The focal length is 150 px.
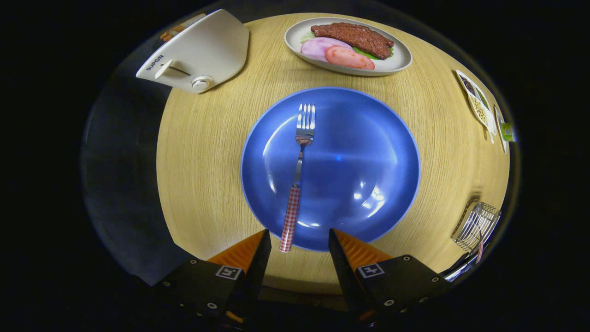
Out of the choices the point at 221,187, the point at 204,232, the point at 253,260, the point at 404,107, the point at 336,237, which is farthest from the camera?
the point at 204,232

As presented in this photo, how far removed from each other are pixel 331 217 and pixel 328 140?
10.6cm

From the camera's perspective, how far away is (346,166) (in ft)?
0.542

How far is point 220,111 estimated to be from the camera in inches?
7.48

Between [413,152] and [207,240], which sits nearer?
[413,152]

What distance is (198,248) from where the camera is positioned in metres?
0.260

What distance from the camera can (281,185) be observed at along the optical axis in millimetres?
181

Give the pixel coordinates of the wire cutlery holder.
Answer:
(477,226)

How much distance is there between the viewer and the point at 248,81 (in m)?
0.177

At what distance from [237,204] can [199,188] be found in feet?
0.274

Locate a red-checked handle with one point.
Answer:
(480, 251)

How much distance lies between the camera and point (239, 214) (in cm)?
21.1

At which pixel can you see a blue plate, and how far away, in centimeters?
[363,152], 15.8 centimeters

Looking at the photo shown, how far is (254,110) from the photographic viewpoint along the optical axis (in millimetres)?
181

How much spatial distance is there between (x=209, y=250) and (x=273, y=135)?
0.313 meters

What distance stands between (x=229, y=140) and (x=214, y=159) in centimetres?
4.4

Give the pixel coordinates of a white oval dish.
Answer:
(401, 62)

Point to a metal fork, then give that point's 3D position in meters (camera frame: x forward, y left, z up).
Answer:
[297,173], at (0.173, 0.002, -0.001)

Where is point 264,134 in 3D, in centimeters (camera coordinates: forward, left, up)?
(16.3, 4.0, 4.9)

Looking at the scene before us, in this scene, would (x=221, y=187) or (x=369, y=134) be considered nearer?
(x=369, y=134)

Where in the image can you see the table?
(208, 152)

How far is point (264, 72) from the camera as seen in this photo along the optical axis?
171 millimetres

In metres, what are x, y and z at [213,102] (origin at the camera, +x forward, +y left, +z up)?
(0.191, 0.139, 0.129)
